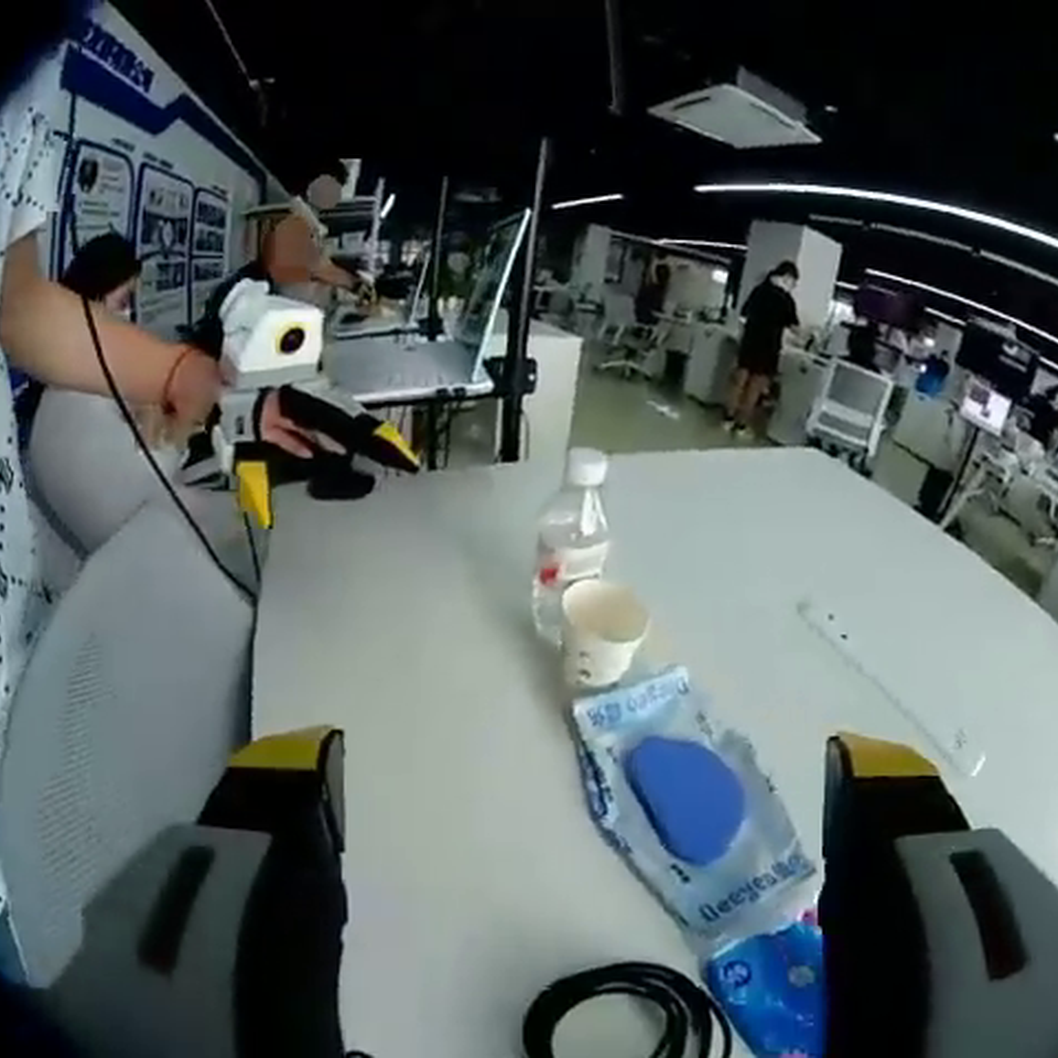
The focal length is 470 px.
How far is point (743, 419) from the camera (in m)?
3.557
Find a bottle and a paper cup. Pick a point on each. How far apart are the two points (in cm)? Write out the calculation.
Bottle: pixel (574, 541), depth ≈ 36.3 cm
Paper cup: pixel (605, 616), depth ≈ 35.0 cm
Offset in the image plane ≈ 6.1 cm
Depth offset = 36.3 - 35.0 = 1.3 cm
Total distance = √(offset in the image plane² + depth offset²) = √(6.1² + 1.3²) = 6.2 cm
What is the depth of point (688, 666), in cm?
42.0
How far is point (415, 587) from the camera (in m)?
0.464
